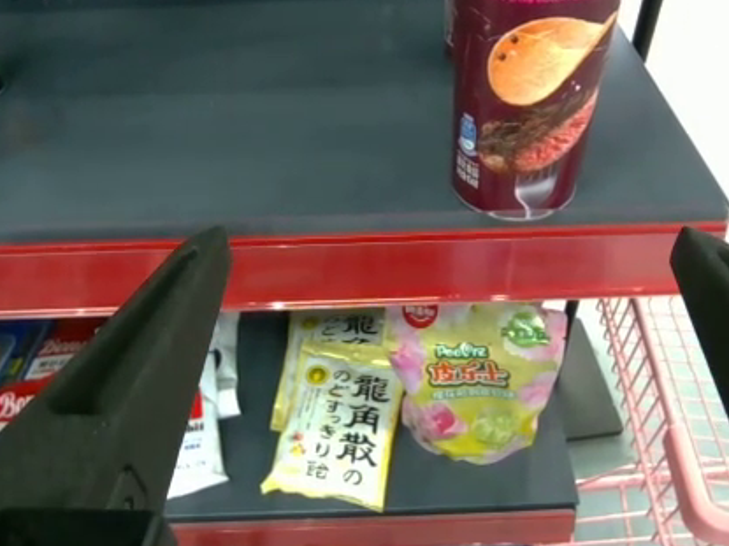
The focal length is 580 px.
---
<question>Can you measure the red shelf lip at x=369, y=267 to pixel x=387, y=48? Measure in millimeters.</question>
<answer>214 millimeters</answer>
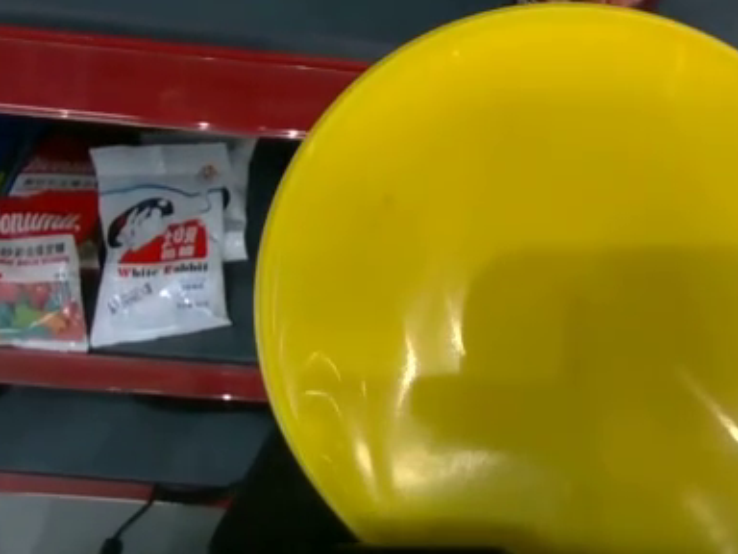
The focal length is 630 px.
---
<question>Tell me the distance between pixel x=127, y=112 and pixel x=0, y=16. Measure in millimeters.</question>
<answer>64 millimeters</answer>
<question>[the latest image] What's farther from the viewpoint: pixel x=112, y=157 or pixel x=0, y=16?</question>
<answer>pixel x=112, y=157</answer>
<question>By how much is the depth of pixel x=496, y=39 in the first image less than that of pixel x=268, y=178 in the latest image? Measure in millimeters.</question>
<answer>566 millimeters</answer>
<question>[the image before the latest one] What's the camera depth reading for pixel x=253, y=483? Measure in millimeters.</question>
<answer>641 millimeters</answer>
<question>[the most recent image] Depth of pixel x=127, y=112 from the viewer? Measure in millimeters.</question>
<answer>319 millimeters</answer>
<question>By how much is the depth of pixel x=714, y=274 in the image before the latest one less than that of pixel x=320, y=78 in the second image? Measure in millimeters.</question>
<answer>183 millimeters</answer>
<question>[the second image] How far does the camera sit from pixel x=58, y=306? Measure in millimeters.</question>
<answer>696 millimeters</answer>
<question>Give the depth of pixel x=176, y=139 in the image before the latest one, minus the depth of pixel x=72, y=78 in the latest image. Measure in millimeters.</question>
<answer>47 millimeters</answer>
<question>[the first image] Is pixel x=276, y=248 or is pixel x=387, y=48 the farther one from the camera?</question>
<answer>pixel x=387, y=48</answer>
